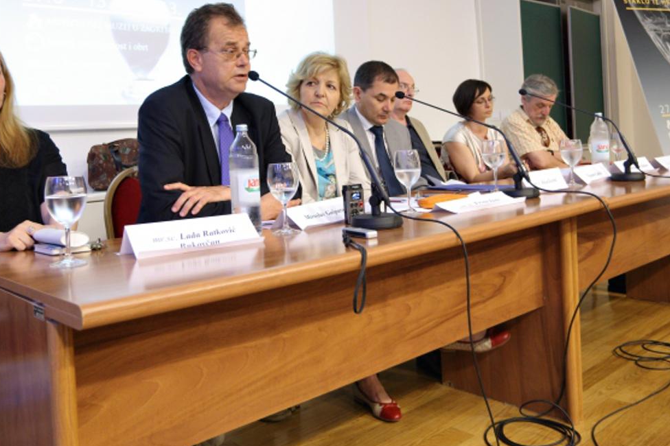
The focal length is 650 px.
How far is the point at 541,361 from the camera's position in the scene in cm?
183

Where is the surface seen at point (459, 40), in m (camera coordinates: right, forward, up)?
(0.84, 4.50, 1.23)

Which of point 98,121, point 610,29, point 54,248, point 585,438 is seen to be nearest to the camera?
point 54,248

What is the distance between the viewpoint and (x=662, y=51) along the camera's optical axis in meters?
4.13

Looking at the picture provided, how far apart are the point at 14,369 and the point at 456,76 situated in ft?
12.8

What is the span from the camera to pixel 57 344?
84 centimetres

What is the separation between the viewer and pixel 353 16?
3679mm

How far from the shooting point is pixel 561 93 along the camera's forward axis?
5.31 metres

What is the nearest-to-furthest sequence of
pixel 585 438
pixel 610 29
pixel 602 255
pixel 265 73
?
pixel 585 438, pixel 602 255, pixel 265 73, pixel 610 29

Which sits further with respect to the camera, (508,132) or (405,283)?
(508,132)

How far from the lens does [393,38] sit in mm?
4028

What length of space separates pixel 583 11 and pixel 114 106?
164 inches

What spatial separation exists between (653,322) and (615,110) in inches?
141

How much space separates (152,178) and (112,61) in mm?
1308

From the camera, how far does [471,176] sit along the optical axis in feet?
10.2

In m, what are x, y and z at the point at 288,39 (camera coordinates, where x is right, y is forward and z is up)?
(-0.24, 3.39, 0.94)

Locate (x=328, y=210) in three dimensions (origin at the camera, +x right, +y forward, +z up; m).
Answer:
(-0.01, 1.45, 0.03)

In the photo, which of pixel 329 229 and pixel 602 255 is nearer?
pixel 329 229

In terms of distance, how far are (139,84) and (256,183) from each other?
1.72 metres

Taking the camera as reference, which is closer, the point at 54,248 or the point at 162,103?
the point at 54,248

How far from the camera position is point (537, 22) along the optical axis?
499cm

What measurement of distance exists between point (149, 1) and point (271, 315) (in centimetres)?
218

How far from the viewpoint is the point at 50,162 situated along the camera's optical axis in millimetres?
1771
